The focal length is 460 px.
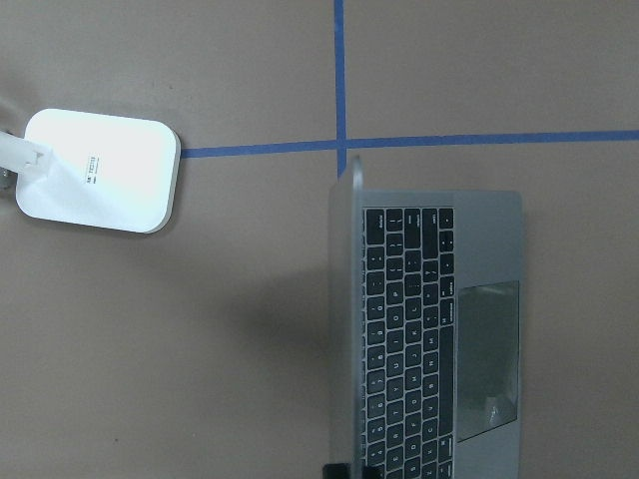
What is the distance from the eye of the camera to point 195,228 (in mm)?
501

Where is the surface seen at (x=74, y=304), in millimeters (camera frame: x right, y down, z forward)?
(-269, 70, 508)

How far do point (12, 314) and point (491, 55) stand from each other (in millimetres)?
590

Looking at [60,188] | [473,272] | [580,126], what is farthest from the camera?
[60,188]

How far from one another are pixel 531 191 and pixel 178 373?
41.5 centimetres

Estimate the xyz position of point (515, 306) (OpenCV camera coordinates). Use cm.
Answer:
(19.3, 6.4, 45.6)

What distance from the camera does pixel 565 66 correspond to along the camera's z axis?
1.560ft

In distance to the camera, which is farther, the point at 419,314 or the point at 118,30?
the point at 118,30

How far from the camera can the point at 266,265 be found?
49.2cm

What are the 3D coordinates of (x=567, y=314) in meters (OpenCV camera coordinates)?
(0.248, 0.073, 0.462)

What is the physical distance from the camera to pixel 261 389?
486 mm

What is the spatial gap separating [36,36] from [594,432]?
0.73 m

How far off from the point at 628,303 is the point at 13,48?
2.363 feet

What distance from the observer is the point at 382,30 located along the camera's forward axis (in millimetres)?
493

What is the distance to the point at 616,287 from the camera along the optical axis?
46.0 cm

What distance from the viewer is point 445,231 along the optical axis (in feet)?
1.38

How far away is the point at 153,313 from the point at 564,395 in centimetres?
43.0

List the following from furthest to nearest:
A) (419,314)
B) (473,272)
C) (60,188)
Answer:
(60,188)
(473,272)
(419,314)

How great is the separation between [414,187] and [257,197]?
16.7 centimetres

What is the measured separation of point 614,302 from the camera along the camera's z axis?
0.46 metres

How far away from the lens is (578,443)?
453 mm

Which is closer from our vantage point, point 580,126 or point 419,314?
point 419,314

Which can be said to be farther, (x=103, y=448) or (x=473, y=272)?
(x=103, y=448)
